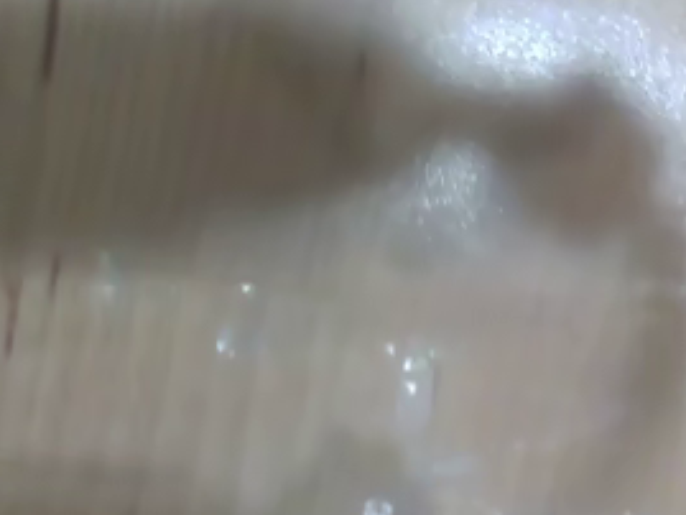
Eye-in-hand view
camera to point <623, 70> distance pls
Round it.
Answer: 22 cm
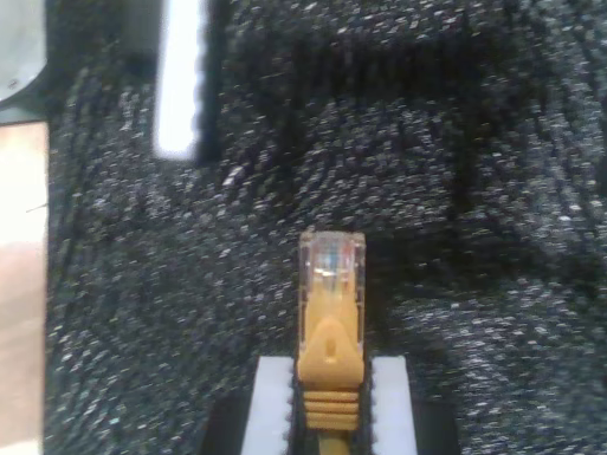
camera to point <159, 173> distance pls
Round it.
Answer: 48 cm
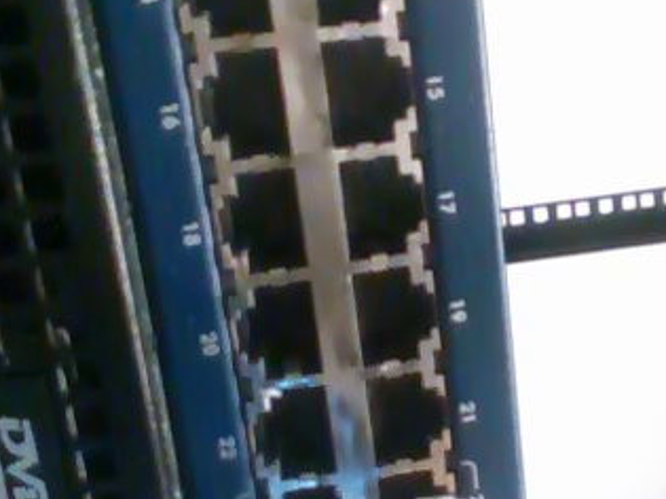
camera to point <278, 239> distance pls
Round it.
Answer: 16 cm
